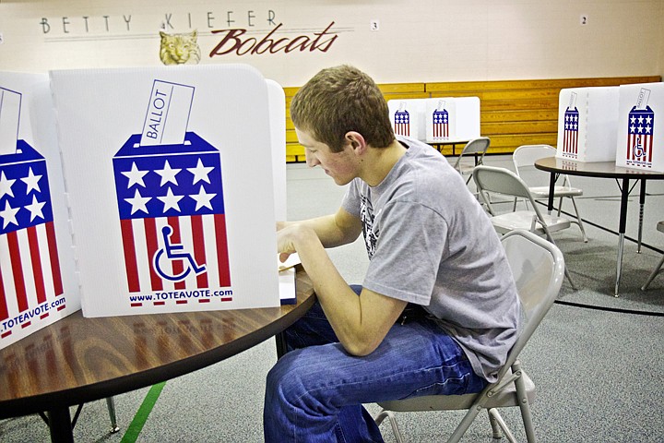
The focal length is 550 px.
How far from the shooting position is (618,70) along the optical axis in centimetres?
1014

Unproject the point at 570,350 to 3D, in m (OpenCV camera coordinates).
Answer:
(1.07, 0.58, 2.45)

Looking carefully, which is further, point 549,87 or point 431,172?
point 549,87

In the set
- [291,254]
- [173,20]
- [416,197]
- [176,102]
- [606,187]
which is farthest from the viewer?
[173,20]

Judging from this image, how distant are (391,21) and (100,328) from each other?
9737 millimetres

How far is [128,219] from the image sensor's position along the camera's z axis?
3.21 feet

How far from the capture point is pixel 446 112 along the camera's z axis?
6.17 meters

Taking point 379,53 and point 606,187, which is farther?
point 379,53

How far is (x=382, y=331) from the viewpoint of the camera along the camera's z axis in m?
1.11

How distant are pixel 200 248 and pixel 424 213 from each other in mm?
441

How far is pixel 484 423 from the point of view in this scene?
190 cm

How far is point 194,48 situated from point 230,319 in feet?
16.4

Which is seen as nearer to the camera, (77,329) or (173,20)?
(77,329)

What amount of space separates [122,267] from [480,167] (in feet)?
7.95

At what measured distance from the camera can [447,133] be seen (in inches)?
247

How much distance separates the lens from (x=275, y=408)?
1.08 metres

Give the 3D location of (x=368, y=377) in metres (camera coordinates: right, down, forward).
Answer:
(0.07, 0.32, 1.12)

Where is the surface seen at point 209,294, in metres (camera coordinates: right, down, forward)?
(-0.23, 0.14, 1.04)

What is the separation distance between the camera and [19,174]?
908 mm

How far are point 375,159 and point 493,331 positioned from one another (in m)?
0.47

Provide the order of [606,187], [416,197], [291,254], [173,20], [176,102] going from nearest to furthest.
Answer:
[176,102], [416,197], [291,254], [606,187], [173,20]

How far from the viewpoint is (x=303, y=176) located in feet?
27.5

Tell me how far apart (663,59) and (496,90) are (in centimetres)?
316
